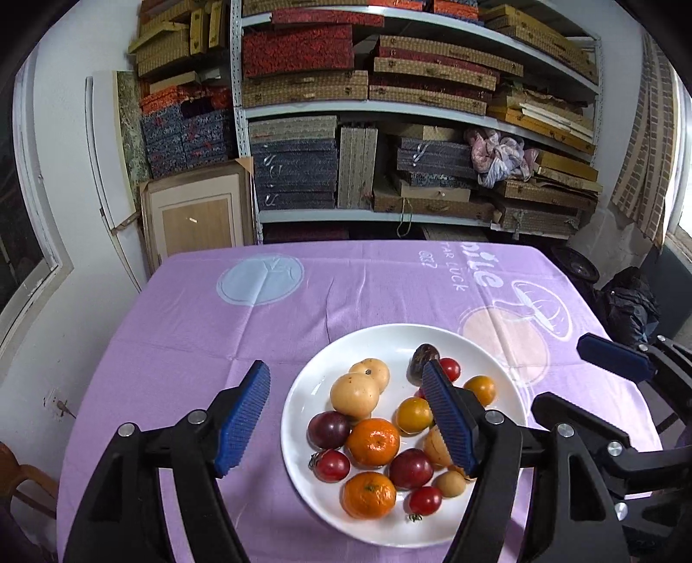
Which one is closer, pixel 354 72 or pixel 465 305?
pixel 465 305

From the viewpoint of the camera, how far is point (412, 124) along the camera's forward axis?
39.73 inches

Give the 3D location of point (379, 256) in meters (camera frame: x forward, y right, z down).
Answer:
(0.521, 0.064, -0.077)

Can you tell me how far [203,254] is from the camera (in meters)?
0.542

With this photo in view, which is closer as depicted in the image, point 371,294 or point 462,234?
point 371,294

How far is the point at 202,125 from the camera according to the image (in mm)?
959

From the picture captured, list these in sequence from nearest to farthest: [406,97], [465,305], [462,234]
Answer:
[465,305]
[406,97]
[462,234]

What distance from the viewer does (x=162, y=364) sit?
31.5 centimetres

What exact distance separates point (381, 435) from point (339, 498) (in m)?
0.076

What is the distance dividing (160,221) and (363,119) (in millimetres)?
1123

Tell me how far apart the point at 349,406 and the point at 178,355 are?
272 mm

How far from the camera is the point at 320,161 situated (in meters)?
1.090

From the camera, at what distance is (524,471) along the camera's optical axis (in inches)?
7.95

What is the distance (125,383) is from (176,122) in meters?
1.303

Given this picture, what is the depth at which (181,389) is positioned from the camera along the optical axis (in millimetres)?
289

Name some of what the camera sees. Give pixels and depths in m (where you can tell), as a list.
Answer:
- framed board (199, 217): 1.077 m
- white plate (320, 490): 0.195 m
- purple tablecloth (195, 329): 0.370 m
- dark brown fruit (424, 357)

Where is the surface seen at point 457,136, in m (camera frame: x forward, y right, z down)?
(1.073, 0.544, -0.787)

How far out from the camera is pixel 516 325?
0.376 m
